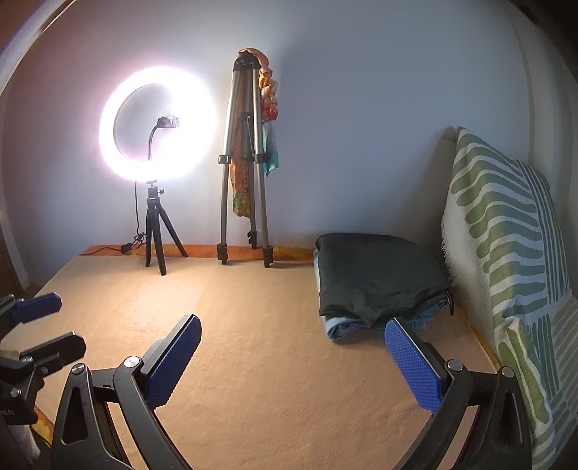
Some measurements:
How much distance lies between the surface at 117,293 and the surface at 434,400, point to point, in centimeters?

53.9 cm

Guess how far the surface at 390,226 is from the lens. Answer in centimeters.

59.3 cm

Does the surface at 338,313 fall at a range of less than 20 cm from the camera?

nope

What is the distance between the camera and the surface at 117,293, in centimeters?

37.6 cm

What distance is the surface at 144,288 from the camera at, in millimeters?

404 mm

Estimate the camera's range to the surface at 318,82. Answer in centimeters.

41.2 cm

